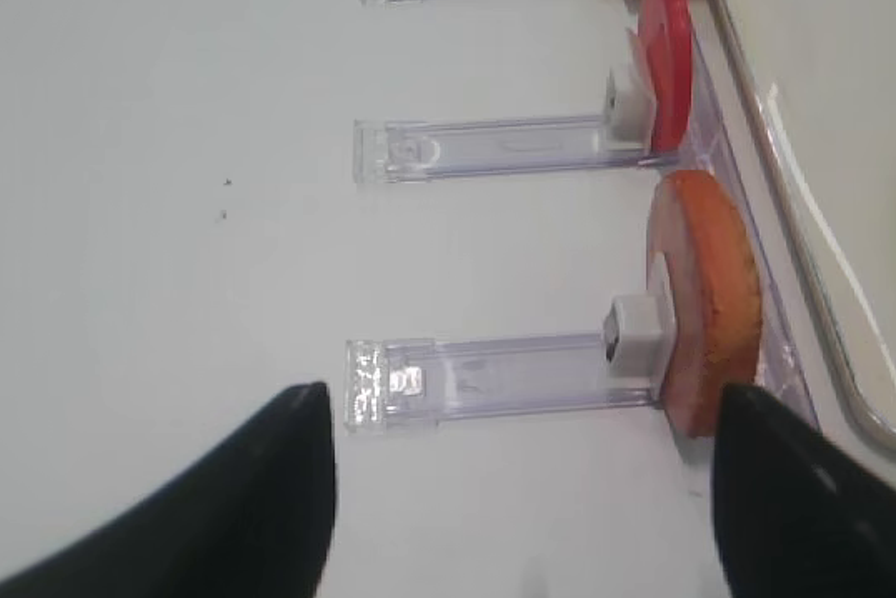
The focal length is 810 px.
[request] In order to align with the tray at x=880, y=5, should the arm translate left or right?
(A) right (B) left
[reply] A
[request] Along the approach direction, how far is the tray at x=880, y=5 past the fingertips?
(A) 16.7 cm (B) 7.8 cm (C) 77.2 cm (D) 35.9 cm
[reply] D
